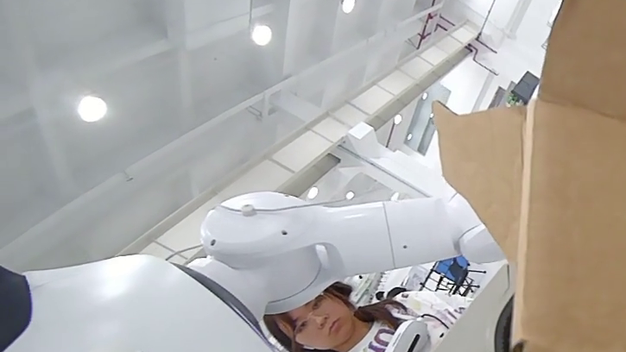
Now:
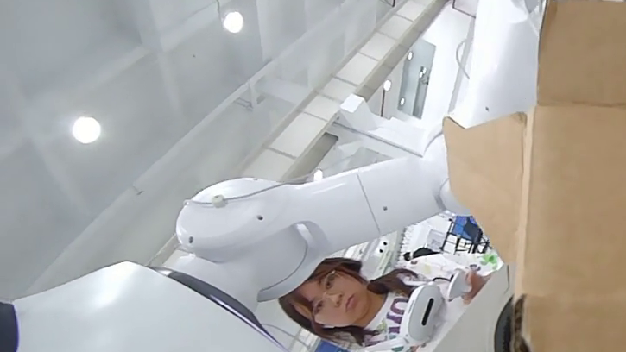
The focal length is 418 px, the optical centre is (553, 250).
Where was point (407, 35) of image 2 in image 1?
[425, 77]
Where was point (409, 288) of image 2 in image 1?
[397, 321]
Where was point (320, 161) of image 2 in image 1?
[318, 180]
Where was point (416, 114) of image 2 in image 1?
[421, 150]
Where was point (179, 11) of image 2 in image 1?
[210, 15]
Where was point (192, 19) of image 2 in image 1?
[222, 25]
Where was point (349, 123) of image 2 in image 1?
[354, 148]
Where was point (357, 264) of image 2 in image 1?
[349, 289]
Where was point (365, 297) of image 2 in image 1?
[350, 323]
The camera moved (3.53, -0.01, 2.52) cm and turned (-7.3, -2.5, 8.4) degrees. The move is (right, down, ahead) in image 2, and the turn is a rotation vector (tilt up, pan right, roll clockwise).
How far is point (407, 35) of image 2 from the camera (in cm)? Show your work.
Match in image 1: (425, 77)
Lens distortion: small
Corrected for the turn = (425, 77) rotated by (7.3, 2.5, -8.4) degrees = (409, 35)
Shift in x = 409 - 407 = 2 px, too small to triangulate
Depth ~ 567.8 cm
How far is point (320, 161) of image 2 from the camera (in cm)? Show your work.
Match in image 1: (318, 180)
Lens distortion: small
Corrected for the turn = (318, 180) rotated by (7.3, 2.5, -8.4) degrees = (325, 161)
Shift in x = 325 - 320 = 5 px, too small to triangulate
Depth ~ 518.9 cm
